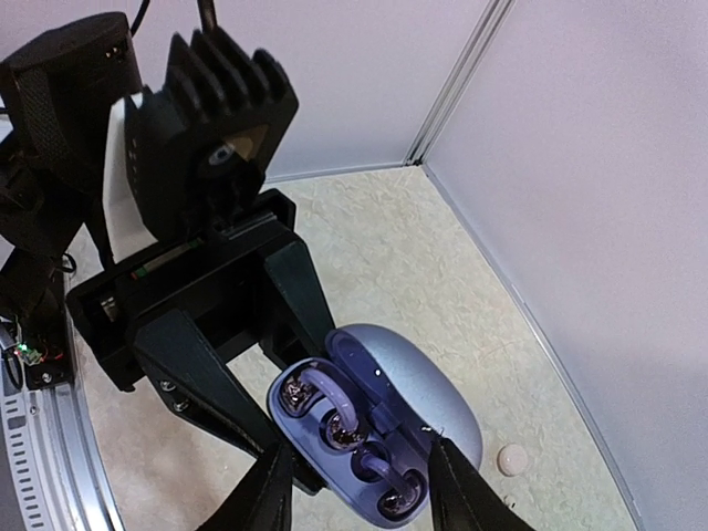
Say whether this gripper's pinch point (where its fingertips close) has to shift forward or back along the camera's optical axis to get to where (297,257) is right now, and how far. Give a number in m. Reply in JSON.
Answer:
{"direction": "forward", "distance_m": 0.046}

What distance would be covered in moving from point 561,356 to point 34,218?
0.78m

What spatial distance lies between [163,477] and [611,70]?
0.82m

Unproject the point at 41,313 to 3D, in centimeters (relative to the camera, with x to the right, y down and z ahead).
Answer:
(-38.6, 6.1, 35.0)

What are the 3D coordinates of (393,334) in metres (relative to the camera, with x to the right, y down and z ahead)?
(0.011, 0.021, 0.109)

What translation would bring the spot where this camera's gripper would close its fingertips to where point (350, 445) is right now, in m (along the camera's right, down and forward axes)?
(-0.003, -0.001, 0.006)

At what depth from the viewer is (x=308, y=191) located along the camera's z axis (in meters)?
0.67

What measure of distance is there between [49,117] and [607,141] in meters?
0.65

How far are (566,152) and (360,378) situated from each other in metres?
0.61

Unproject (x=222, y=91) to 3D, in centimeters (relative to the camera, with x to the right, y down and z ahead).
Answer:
(-2.6, -3.4, 6.5)

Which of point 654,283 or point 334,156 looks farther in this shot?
point 334,156

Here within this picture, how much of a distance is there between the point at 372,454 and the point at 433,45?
2.270 feet

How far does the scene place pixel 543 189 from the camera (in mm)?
607

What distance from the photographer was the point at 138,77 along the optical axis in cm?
13.4

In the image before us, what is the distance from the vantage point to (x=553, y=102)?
54.1 centimetres

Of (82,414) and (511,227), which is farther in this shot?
(511,227)

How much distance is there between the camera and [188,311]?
0.410 ft

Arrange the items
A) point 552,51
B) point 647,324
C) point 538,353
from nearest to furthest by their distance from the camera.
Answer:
point 647,324
point 552,51
point 538,353

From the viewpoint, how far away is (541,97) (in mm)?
558

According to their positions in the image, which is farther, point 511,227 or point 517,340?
point 511,227

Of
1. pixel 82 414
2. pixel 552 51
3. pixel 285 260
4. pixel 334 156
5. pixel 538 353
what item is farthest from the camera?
pixel 334 156

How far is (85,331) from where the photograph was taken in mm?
107

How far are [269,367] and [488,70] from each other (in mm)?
650

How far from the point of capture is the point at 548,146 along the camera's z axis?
576 millimetres

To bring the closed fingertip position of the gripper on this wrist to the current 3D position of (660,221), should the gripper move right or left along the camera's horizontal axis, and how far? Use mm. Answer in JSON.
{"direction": "right", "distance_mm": 453}

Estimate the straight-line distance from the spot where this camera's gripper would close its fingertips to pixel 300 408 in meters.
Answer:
0.02

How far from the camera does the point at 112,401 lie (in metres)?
0.37
